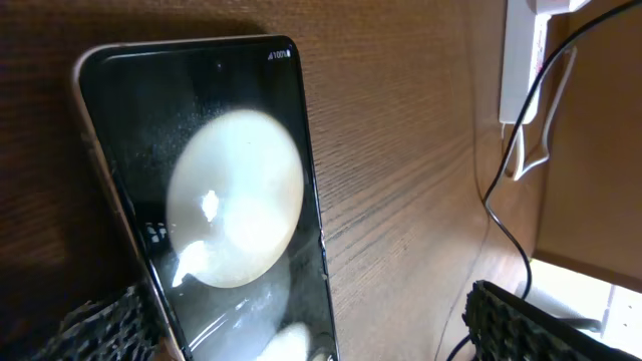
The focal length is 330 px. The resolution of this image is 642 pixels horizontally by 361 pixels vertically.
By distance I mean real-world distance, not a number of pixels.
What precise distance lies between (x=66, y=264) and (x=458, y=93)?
255 millimetres

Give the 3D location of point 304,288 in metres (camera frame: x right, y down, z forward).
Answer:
(-0.007, 0.044, 0.133)

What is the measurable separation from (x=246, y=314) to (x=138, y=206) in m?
0.05

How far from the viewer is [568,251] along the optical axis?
707 millimetres

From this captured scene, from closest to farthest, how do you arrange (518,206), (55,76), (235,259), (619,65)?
(55,76)
(235,259)
(518,206)
(619,65)

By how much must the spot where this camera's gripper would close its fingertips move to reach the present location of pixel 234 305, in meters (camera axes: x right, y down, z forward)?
(-0.028, 0.007, 0.011)

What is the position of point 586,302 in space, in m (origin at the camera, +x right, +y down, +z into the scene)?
(1.635, 0.748, 1.989)

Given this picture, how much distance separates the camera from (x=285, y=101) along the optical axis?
0.359 ft

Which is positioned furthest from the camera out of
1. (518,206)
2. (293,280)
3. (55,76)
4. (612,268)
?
(612,268)

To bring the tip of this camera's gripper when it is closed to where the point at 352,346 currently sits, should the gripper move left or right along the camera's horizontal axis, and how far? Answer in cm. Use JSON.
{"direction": "right", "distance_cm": 1.9}

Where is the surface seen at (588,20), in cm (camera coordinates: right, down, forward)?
(47.5, -28.6, 57.4)

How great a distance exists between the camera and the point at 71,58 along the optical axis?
0.07 metres

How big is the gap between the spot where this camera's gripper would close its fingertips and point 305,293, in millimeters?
41

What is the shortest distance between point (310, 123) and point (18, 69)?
9.1cm

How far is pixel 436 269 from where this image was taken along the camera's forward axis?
10.78 inches

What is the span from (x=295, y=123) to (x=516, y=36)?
29.8 centimetres

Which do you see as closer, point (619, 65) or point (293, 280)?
point (293, 280)

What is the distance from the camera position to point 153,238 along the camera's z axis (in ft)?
0.28

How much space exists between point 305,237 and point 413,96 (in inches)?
4.69

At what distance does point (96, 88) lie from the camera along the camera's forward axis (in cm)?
7.0

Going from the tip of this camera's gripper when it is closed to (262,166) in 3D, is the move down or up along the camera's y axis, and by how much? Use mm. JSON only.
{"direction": "up", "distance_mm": 38}

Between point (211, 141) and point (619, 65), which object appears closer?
point (211, 141)

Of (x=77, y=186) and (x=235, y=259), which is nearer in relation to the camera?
(x=77, y=186)

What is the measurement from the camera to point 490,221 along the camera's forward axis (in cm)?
38.1

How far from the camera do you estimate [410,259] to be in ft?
0.76

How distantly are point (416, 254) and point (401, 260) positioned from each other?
0.02 metres

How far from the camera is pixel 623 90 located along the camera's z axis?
57.0cm
